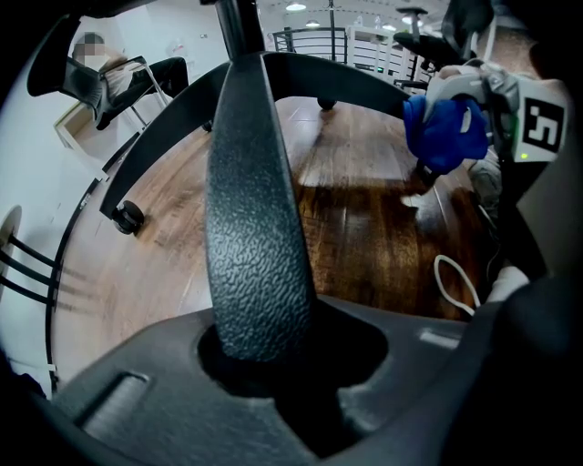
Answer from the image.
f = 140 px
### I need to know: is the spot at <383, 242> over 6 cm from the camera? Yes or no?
Yes.

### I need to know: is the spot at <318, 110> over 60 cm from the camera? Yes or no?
No.

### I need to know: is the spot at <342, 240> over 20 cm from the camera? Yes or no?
No.

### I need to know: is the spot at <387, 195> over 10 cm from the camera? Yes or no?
Yes.

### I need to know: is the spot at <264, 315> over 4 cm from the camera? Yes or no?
Yes.

